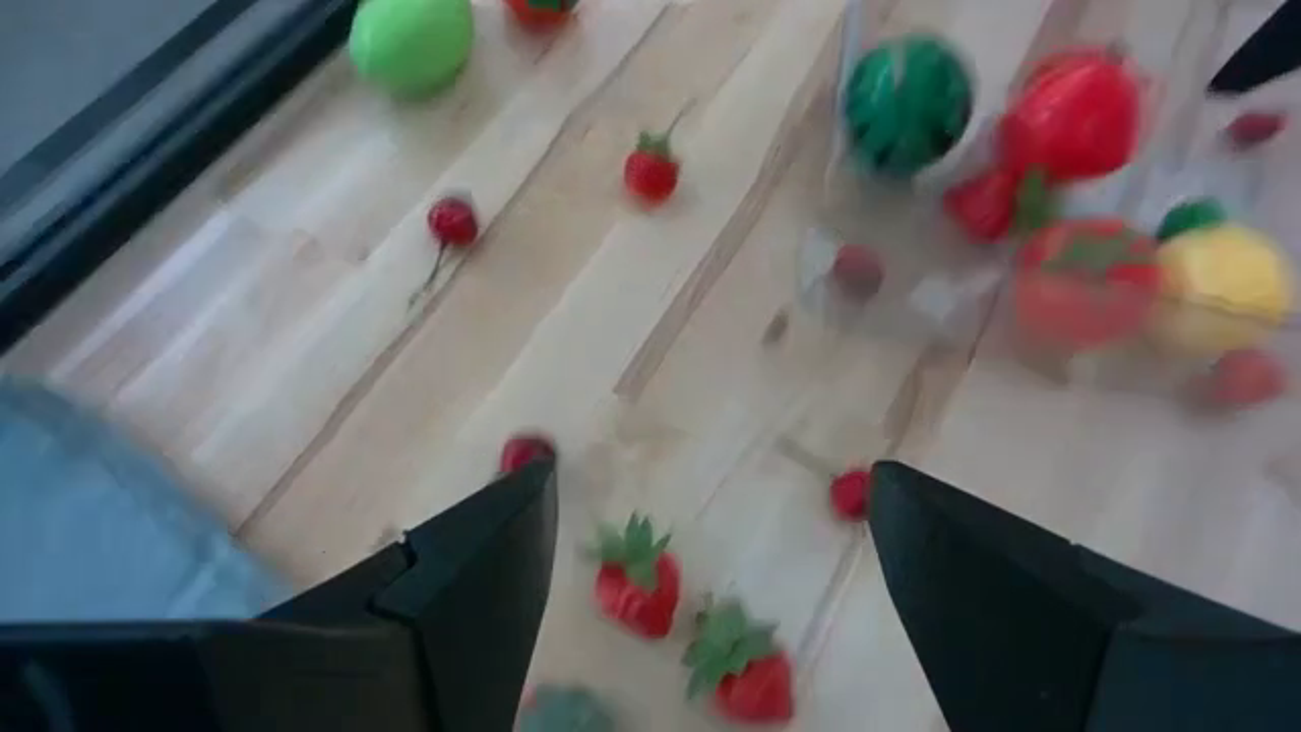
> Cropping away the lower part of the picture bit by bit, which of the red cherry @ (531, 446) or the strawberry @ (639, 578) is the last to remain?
The red cherry
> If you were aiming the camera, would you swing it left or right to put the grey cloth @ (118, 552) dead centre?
Left
